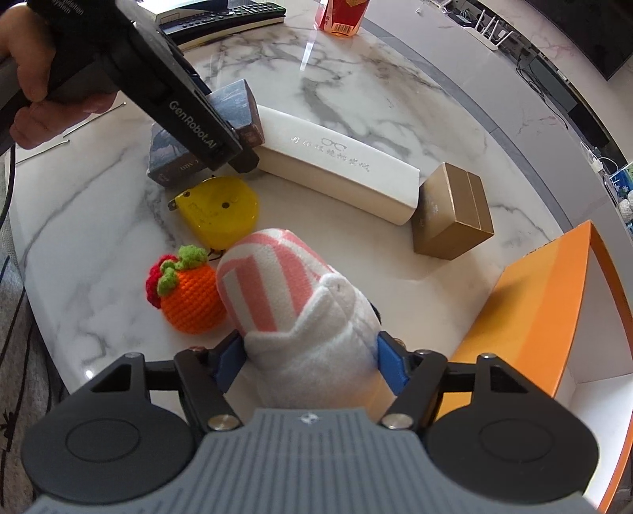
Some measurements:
Checking: how far is the yellow tape measure seen at (218,210) from my camera right now? Roughly is fine. Answer in a sentence.
Looking through the camera, the yellow tape measure seen at (218,210) is about 188 millimetres away.
How much farther from the camera is the crocheted orange fruit seen at (190,297) than the pink-and-white striped plush seen at (277,285)? Roughly is fine. Answer in a sentence.
Relative to the pink-and-white striped plush seen at (277,285), the crocheted orange fruit seen at (190,297) is further back by 35 millimetres.
Which one's nearer, the point at (383,355) or the open orange box seen at (534,316)? Answer in a sentence.
Looking at the point at (383,355) and the open orange box seen at (534,316), the camera sits closer to the point at (383,355).
Does the point at (341,64) or the point at (159,110) sit farther from the camera? Answer in a sentence.
Depth comparison of the point at (341,64) and the point at (159,110): the farther is the point at (341,64).
Say which is nearer to the lens: the point at (317,210) or the point at (115,288). Answer in a sentence.
Depth-wise, of the point at (317,210) and the point at (115,288), the nearer is the point at (115,288).
How much is the distance from the crocheted orange fruit seen at (190,297) to the open orange box seen at (534,316)? Roughly is fine. Answer in a sentence.
Between the crocheted orange fruit seen at (190,297) and the open orange box seen at (534,316), the distance is 213 millimetres.
Need depth of the point at (86,123) from the camera. Roughly is fine. Answer in a sentence.
In camera coordinates, the point at (86,123) has a depth of 206 millimetres.
Estimate the distance from the camera to the point at (337,235). Roughly is fine. Answer in a sentence.
As far as I can tell, the point at (337,235) is 228 millimetres from the camera.
